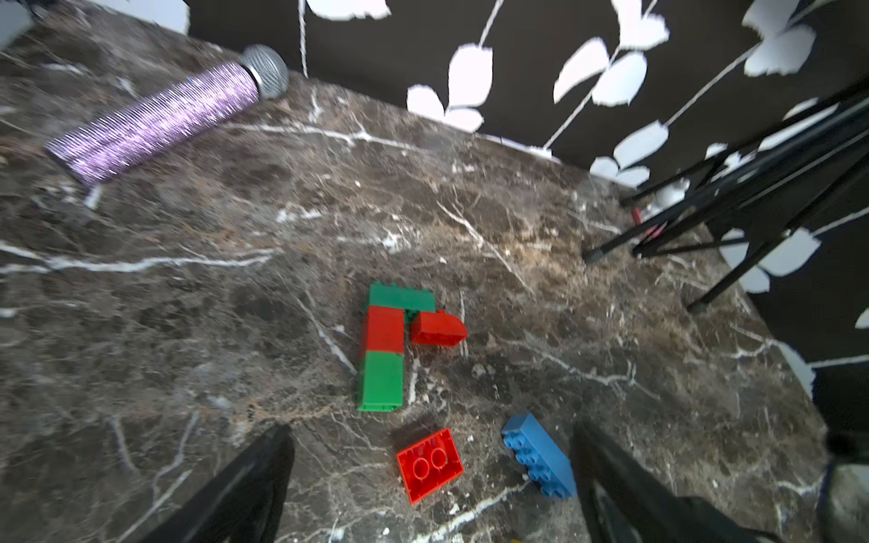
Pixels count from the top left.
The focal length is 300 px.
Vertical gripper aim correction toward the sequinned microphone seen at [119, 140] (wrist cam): up
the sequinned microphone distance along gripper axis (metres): 0.21
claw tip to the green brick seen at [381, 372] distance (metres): 0.16
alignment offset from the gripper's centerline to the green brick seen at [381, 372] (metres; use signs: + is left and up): 0.04, -0.10
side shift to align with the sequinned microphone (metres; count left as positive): 0.26
